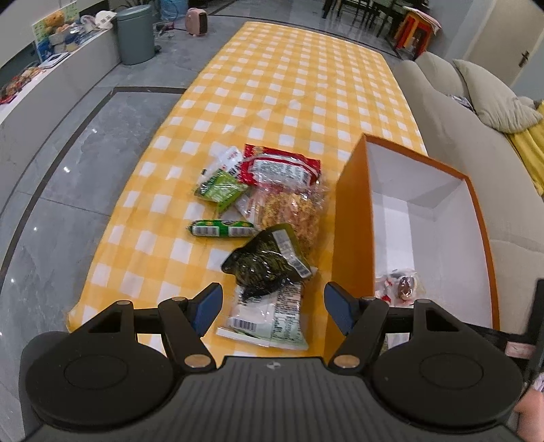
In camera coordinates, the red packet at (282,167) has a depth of 35 cm.
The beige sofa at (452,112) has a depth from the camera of 71 cm.
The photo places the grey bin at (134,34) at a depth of 106 cm.
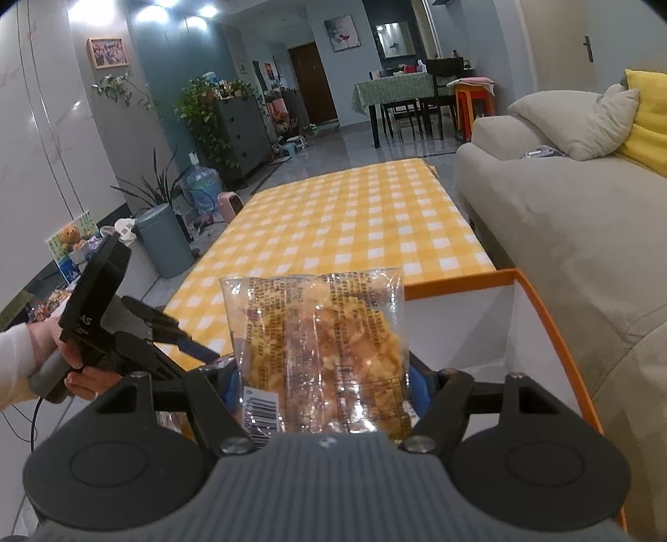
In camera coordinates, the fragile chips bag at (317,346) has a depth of 12 cm.
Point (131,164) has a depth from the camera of 182 cm.
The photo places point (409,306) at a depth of 24 cm.
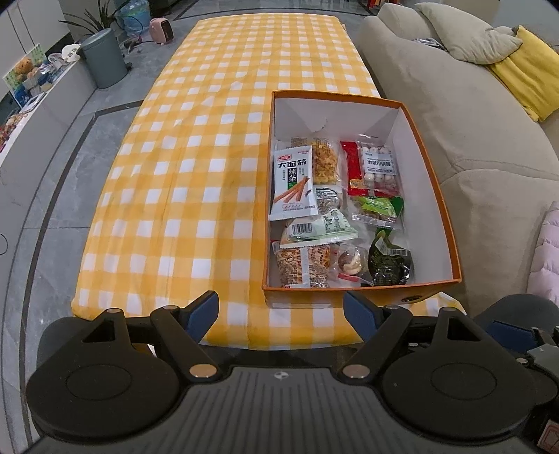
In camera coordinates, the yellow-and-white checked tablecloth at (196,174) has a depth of 42 cm.
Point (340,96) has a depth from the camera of 35 cm.
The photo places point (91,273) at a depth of 34 cm.
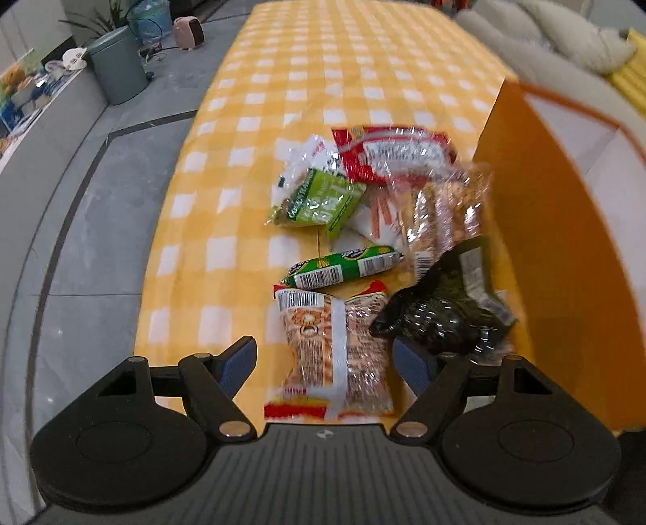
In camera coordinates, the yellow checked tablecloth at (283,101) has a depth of 34 cm.
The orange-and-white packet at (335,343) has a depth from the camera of 17 cm.
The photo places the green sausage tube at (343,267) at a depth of 21 cm.
